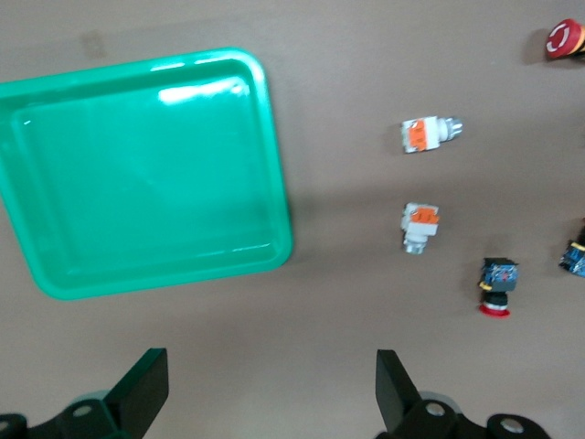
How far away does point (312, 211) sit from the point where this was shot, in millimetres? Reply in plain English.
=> The z-distance from the camera to point (312, 211) is 461 millimetres.
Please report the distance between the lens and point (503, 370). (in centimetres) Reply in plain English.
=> In camera coordinates, point (503, 370) has a depth of 53.6 centimetres.
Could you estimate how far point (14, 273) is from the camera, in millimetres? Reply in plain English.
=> The camera is separated from point (14, 273) by 473 millimetres.
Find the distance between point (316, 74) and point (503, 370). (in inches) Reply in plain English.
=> The 3D distance between point (316, 74) and point (503, 370) comes to 20.1 inches.
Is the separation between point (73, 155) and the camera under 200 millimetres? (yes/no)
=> No.
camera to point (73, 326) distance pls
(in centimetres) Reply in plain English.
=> The distance from the camera to point (73, 326) is 49.6 centimetres.
